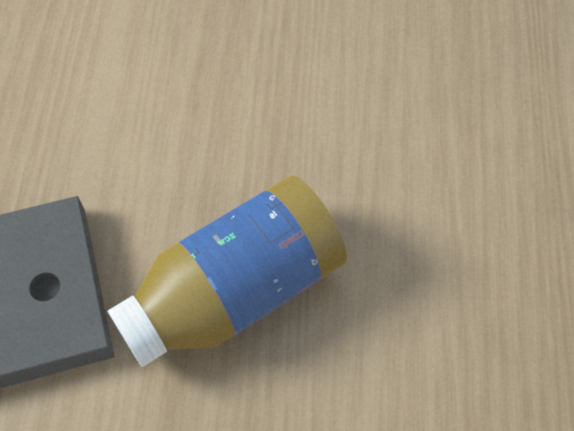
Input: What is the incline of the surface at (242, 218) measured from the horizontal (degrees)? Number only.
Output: 28
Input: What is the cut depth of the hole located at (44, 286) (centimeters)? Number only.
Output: 0.8
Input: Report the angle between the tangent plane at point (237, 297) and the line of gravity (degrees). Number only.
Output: 45
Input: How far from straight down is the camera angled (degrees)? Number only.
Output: 26
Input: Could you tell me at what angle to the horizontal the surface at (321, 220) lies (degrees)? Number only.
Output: 23
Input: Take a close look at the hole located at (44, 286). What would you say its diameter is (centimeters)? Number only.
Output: 1.5
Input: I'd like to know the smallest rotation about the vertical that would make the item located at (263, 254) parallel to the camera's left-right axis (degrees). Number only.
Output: 34
